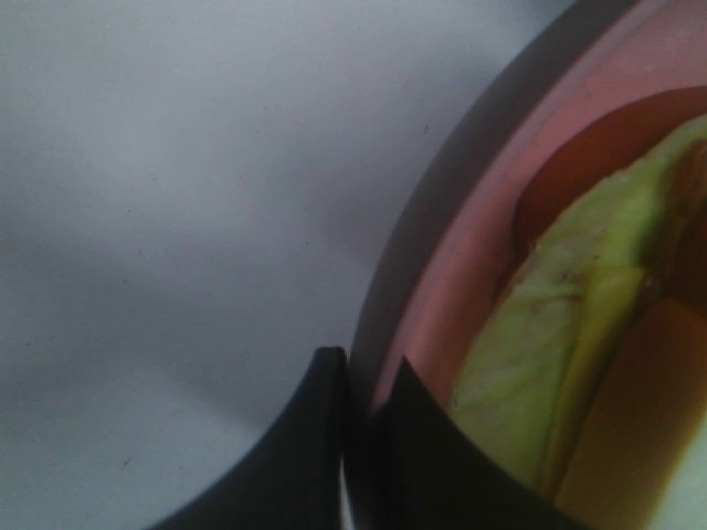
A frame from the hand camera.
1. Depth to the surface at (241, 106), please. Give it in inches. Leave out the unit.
8.4
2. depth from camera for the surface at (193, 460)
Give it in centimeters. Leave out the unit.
26.6
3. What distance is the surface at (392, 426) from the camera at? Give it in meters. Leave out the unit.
0.084
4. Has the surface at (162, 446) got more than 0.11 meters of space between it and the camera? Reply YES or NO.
YES
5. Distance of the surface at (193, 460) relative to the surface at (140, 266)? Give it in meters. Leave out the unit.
0.107
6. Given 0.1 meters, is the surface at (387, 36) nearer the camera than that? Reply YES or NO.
NO
